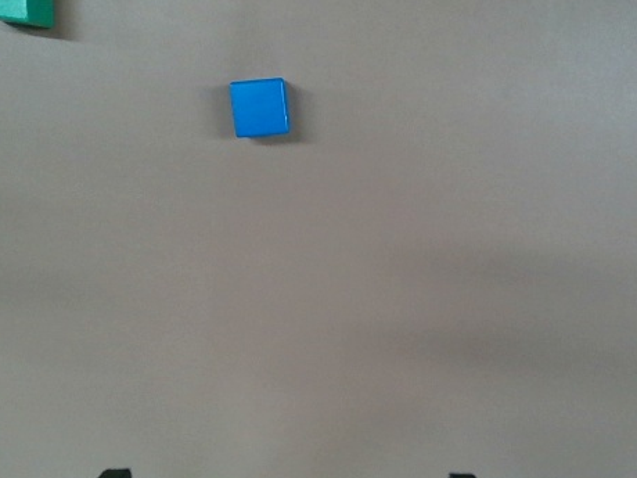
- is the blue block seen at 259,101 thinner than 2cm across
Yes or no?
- no
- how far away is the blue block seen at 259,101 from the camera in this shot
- 49.4cm
